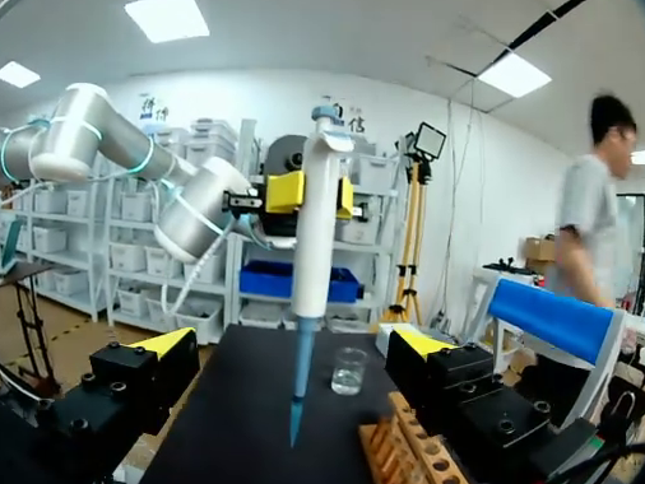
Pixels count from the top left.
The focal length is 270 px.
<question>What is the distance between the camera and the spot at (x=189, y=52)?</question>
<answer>74.3 inches</answer>
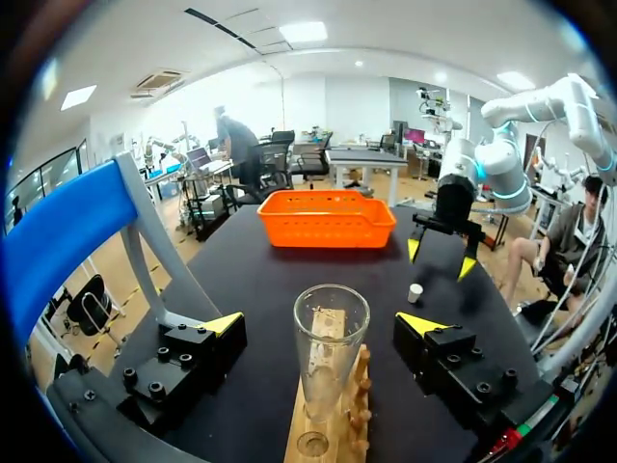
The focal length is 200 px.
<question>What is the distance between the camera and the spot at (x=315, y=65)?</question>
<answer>122.3 inches</answer>
